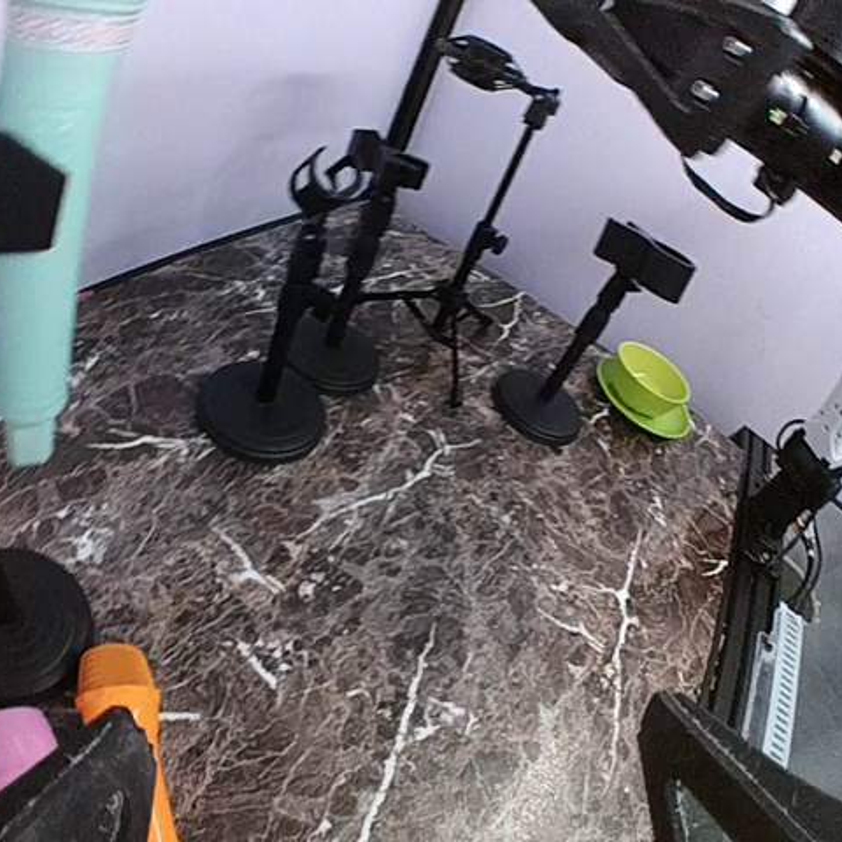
Which way and how far, horizontally and vertically, to line the fingers up with the mint-green microphone (inches)? Round it. left 3; up 5
